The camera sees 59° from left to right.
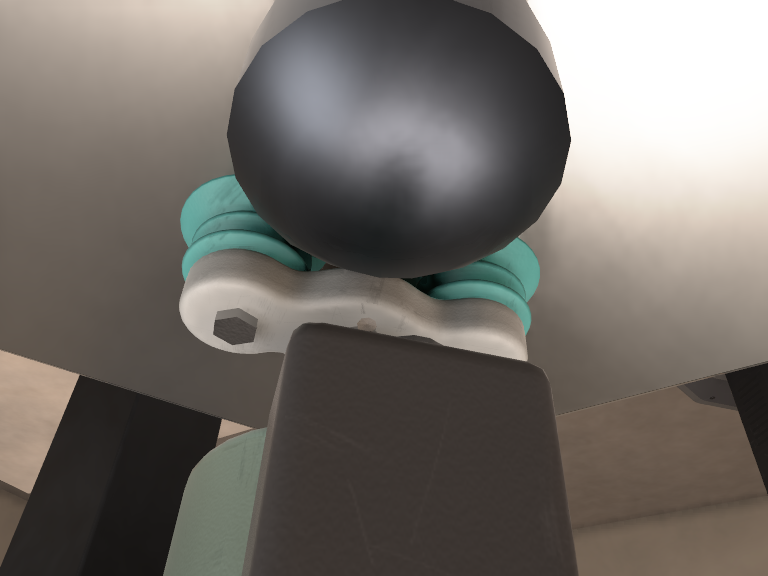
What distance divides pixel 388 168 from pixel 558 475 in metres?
0.049

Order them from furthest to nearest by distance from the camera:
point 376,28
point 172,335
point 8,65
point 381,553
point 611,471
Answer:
point 611,471
point 172,335
point 8,65
point 376,28
point 381,553

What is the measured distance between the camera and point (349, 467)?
66 mm

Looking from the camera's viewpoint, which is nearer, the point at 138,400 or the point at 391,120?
the point at 391,120

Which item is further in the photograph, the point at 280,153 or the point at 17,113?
the point at 17,113

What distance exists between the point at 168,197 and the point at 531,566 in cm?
10.7

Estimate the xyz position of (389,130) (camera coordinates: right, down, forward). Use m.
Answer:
(0.001, -0.022, 0.095)

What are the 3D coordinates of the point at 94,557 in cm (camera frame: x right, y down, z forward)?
(-12.4, 11.6, 29.2)

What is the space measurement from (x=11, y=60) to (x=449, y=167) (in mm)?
81

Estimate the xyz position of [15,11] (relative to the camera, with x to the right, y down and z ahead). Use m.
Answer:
(-0.061, -0.046, 0.113)

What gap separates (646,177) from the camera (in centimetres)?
13.3

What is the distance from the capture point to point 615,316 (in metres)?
0.163

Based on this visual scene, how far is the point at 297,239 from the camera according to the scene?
11.6cm

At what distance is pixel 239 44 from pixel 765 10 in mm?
86

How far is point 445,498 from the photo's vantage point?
0.218 feet

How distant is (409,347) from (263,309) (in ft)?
0.185

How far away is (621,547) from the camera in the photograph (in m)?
2.053

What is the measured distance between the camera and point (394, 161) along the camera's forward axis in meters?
0.098

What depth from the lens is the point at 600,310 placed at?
16.2 centimetres

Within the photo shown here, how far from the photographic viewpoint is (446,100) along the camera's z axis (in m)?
0.093

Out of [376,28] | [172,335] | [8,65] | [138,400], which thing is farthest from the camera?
[138,400]

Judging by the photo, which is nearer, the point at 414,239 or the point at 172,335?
the point at 414,239
